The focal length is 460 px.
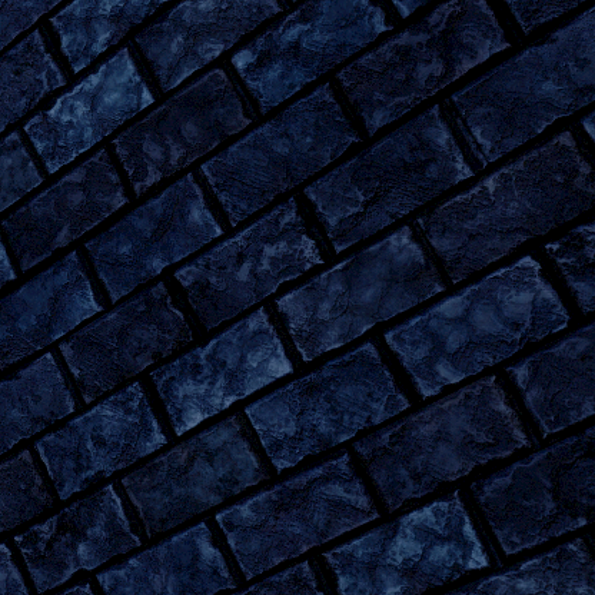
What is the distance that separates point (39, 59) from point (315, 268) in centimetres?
93

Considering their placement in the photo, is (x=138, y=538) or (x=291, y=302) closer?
(x=291, y=302)

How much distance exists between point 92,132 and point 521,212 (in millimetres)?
1059

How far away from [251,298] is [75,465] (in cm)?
64

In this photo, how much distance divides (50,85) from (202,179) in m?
0.51

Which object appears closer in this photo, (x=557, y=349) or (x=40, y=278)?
(x=557, y=349)

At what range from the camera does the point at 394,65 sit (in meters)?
1.03

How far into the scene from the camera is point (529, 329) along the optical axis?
2.99 feet

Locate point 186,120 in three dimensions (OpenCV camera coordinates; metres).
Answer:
(-0.26, -0.42, 1.17)

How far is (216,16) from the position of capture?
3.81ft

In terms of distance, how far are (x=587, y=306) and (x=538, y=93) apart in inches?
17.9

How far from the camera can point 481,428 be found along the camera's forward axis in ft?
3.04

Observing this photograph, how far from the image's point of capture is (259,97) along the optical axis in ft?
3.67

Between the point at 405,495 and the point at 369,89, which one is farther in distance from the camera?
the point at 369,89

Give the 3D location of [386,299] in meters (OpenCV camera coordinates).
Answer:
(0.20, 0.01, 1.00)

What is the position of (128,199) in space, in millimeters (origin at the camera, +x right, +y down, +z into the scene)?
(-414, -238, 1205)

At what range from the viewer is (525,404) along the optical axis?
2.97 ft

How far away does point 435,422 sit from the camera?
95cm

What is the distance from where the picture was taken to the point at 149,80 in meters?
1.21

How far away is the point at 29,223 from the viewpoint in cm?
129

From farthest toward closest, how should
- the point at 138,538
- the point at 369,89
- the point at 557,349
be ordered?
the point at 138,538
the point at 369,89
the point at 557,349

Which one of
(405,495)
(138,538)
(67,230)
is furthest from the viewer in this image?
(67,230)

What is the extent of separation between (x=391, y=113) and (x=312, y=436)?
75cm
